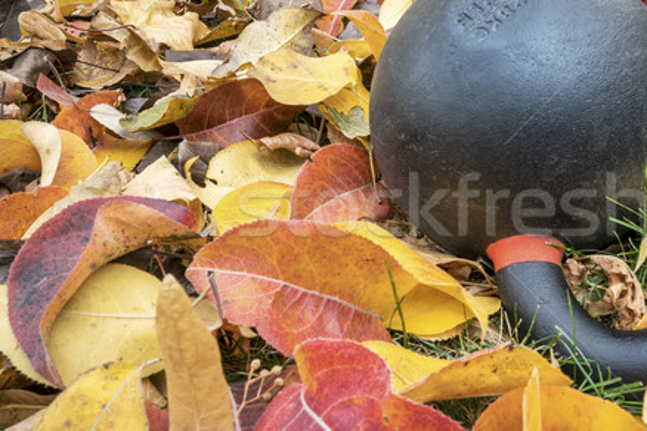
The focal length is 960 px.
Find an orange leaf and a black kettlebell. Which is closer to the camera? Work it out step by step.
Orange leaf: at (339, 188), depth ≈ 54.5 cm
Black kettlebell: at (587, 154), depth ≈ 45.9 cm
Depths: 45.9 < 54.5
Closer: black kettlebell
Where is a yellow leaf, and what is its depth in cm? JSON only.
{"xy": [466, 372], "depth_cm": 38.9}
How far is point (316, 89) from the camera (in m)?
0.57
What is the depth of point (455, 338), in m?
0.50
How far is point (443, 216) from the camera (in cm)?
49.0
